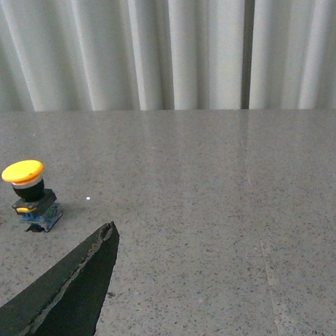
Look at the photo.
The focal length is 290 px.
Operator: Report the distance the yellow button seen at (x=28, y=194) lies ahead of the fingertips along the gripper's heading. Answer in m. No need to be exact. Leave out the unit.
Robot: 0.17
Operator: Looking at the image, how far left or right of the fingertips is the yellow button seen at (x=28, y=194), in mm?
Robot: left 194
